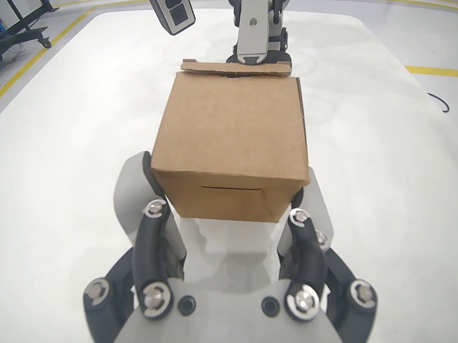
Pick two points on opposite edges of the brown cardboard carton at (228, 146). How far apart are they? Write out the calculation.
Physical size ≈ 7.9 cm
Edges: (154, 143), (306, 150)
Apparent size = √((306 − 154)² + (150 − 143)²) = 152 px
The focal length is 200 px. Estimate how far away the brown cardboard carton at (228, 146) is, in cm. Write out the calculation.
Distance from the camera = focal length × physical size ÷ apparent size = 200 × 7.9 ÷ 152 = 10.4 cm
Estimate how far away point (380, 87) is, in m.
0.270
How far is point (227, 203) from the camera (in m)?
0.128
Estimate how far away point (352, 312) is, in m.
0.063
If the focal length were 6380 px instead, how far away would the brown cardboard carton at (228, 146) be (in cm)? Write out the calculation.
Distance from the camera = focal length × physical size ÷ apparent size = 6380 × 7.9 ÷ 152 = 331.6 cm
